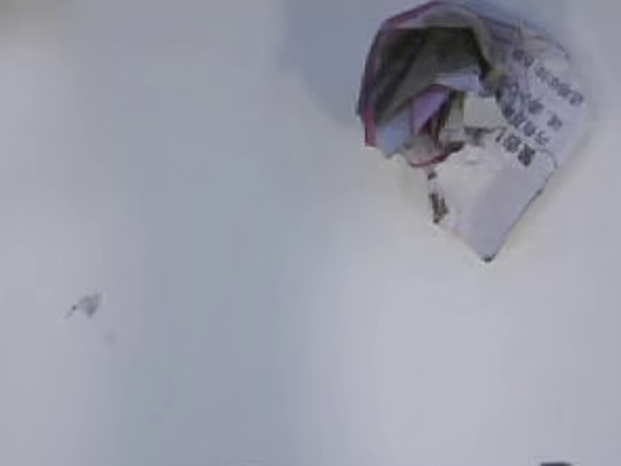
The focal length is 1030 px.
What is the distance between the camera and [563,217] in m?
0.237

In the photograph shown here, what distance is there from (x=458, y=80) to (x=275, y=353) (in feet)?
0.273

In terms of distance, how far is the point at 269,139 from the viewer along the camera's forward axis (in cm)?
24.0

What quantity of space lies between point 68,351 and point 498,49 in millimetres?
125

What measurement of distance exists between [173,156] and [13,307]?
0.054m

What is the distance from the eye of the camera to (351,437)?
25.2 centimetres

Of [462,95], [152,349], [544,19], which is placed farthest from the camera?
[152,349]

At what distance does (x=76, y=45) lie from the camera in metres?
0.241

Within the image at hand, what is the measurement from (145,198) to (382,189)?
0.056 metres

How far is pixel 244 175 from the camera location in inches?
9.55

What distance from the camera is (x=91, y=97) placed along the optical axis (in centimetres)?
24.3

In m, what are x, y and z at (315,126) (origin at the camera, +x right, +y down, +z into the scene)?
(0.001, -0.024, 0.239)

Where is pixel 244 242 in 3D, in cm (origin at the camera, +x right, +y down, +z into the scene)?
(-1.6, 0.2, 24.5)

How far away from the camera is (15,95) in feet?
0.801

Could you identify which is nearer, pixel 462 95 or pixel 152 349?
pixel 462 95

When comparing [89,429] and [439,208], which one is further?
[89,429]

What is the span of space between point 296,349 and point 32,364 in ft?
0.210

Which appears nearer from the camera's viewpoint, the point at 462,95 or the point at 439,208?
the point at 462,95

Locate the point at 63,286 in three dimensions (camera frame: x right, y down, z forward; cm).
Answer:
(-5.8, 1.3, 25.1)

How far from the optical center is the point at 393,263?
0.797ft

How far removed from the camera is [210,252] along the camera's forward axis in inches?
9.71

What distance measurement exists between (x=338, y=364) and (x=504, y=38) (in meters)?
0.086

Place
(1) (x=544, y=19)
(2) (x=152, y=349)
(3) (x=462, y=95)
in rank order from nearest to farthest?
(3) (x=462, y=95) → (1) (x=544, y=19) → (2) (x=152, y=349)
